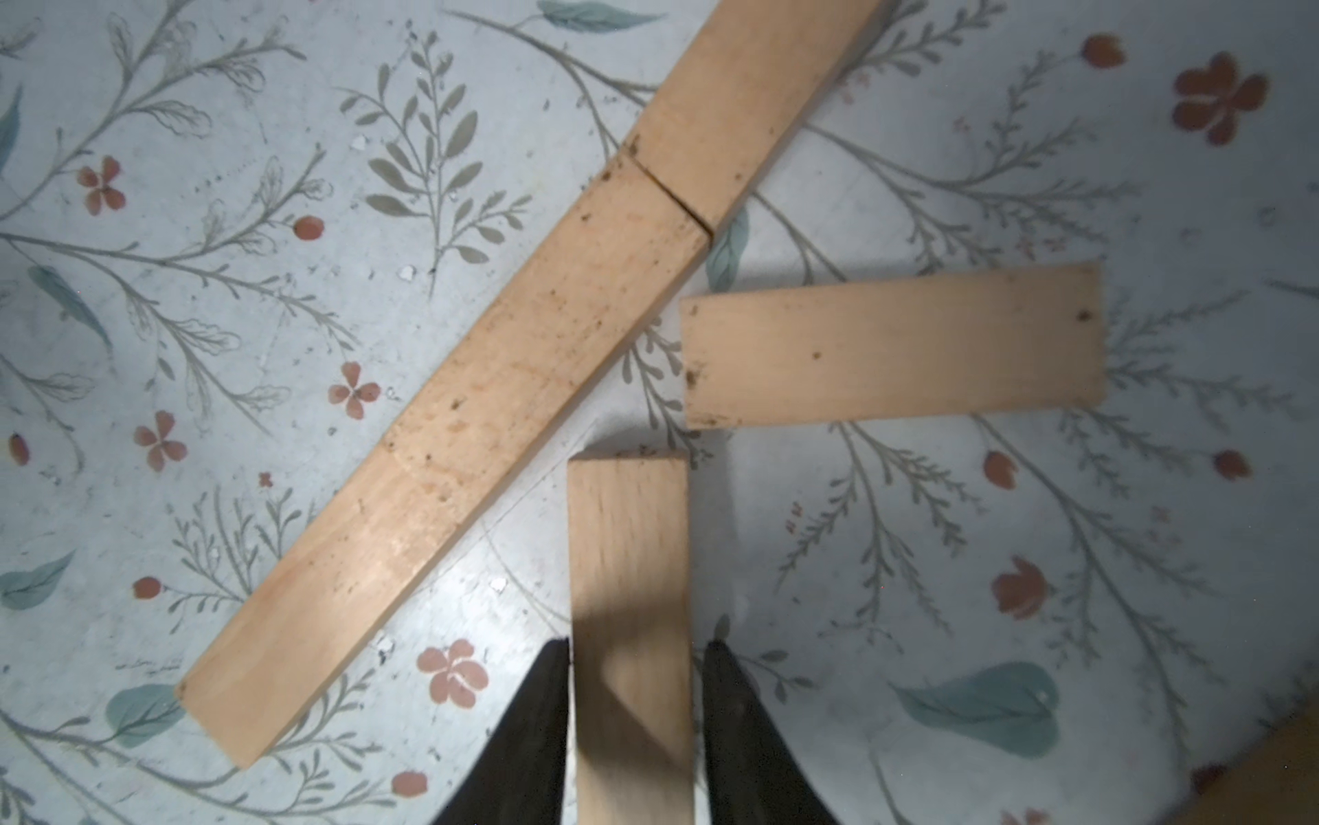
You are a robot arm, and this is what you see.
In a horizontally flipped copy of this photo, which side of the short plank @ column 977, row 342 would the tan plank @ column 611, row 265 be on: right or left?
Right
Suppose the picture is spun 180°: on which side of the short plank @ column 977, row 342 does the tan plank @ column 611, row 265 land, left or right?
Right
